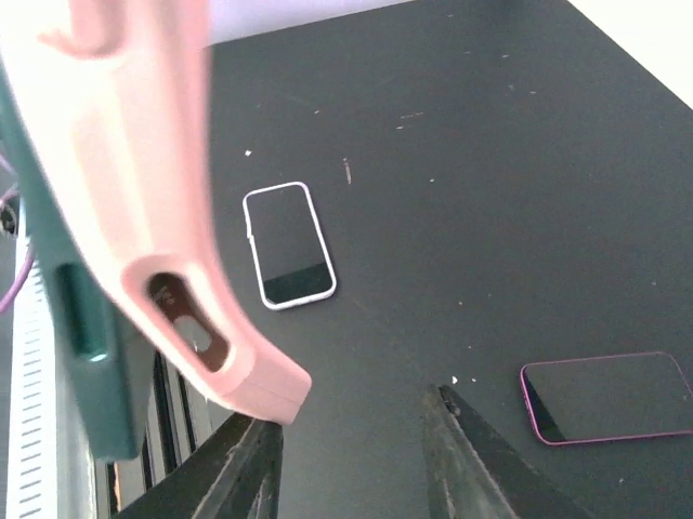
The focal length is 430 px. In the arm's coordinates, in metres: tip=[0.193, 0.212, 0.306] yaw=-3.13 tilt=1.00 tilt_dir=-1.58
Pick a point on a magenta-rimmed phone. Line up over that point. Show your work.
Magenta-rimmed phone: pixel (606, 396)
Where the gripper would land: (342, 485)
Offset right in the picture ≈ 0.236 m
Offset up in the picture ≈ 0.072 m
Picture right, in the arm's axes = (cos(yaw), sin(yaw)) = (cos(-3.13), sin(-3.13)) = (-1.000, -0.012)
Picture up, in the arm's axes = (-sin(yaw), cos(yaw)) = (0.012, -1.000)
Move = offset right × picture right + offset up × picture up = 0.236 × (-1.000, -0.012) + 0.072 × (0.012, -1.000) = (-0.235, -0.075) m
New position = tip + move = (0.193, 0.212) + (-0.235, -0.075) = (-0.042, 0.137) m
Length of the move = √((-0.235)² + (-0.075)²) = 0.247 m
Already lined up (within 0.02 m)? 0.247 ≥ 0.02, so no
